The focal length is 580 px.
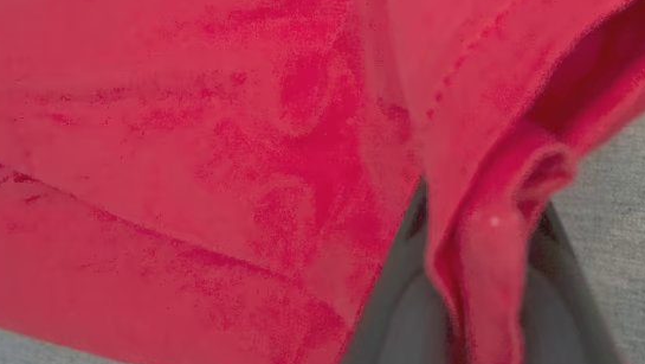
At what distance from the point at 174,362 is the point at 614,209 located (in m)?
0.15

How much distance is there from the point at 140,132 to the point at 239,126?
0.04 metres

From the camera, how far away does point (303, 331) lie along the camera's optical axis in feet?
0.63

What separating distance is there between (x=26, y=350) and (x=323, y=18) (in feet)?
0.55

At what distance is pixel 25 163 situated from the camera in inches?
9.66

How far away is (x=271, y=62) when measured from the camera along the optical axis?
0.20 meters

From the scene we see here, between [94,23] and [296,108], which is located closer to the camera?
[296,108]

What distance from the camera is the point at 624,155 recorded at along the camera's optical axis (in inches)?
5.80

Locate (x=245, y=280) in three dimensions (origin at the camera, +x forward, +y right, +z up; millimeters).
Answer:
(204, -23, -31)

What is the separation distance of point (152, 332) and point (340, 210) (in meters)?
0.08

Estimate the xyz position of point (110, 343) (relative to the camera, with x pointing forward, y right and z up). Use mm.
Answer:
(230, -71, -54)

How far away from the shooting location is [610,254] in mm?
149

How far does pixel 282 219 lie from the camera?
0.19 metres

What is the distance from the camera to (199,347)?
0.21 meters

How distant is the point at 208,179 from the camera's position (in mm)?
208
